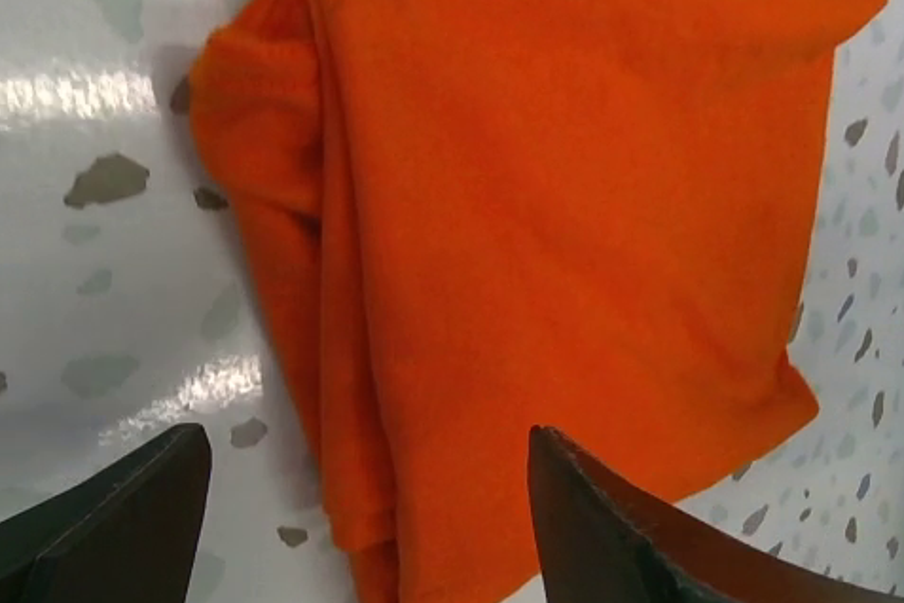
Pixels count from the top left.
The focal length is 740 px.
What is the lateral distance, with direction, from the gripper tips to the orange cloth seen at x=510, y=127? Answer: 3.6 centimeters to the right
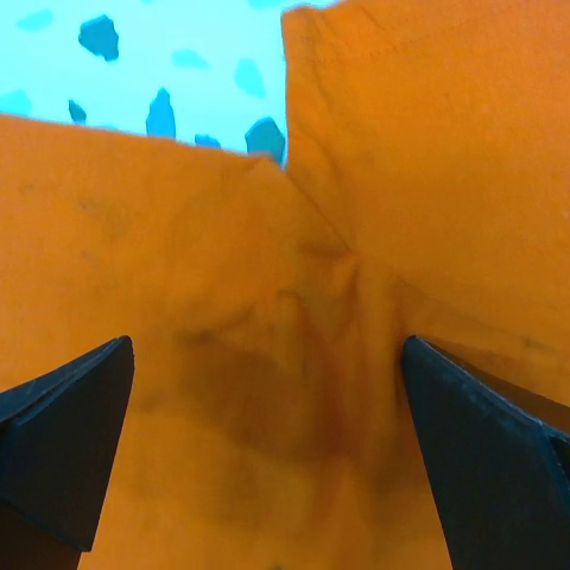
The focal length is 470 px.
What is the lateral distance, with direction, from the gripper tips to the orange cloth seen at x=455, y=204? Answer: 5.8 centimeters to the right
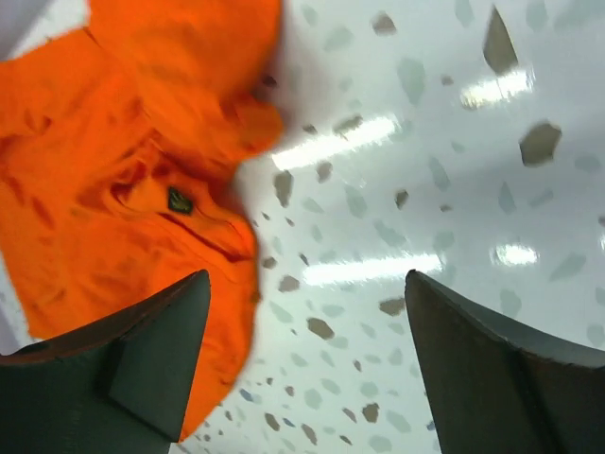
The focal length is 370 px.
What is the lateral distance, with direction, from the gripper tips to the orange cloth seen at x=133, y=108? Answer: 12.9 centimeters to the left
